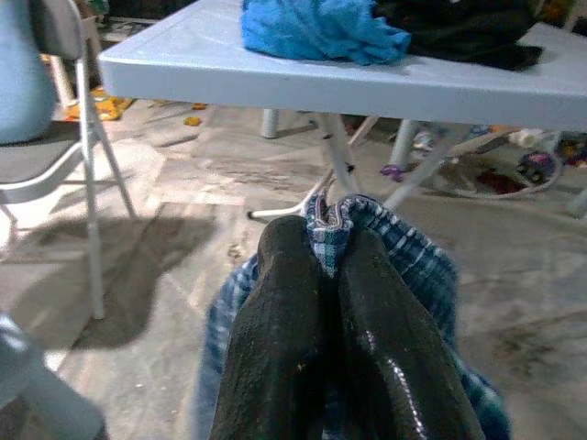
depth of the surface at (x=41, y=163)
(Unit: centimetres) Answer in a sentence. From the viewpoint of this photo, the surface at (x=41, y=163) is 83.4 centimetres away.
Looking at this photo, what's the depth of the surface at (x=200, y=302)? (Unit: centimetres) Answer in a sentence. Seen from the camera, the surface at (x=200, y=302) lies at a depth of 107.3 centimetres.
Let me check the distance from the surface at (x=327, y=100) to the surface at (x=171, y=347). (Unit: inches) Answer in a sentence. The segment joining the surface at (x=327, y=100) and the surface at (x=171, y=347) has a length of 31.3 inches.
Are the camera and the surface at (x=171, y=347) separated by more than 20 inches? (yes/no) Yes
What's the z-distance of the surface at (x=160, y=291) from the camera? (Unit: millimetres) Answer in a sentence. Measured from the camera, the surface at (x=160, y=291) is 1095 millimetres away.
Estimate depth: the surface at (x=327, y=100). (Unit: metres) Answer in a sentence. The surface at (x=327, y=100) is at a depth of 0.424 metres.
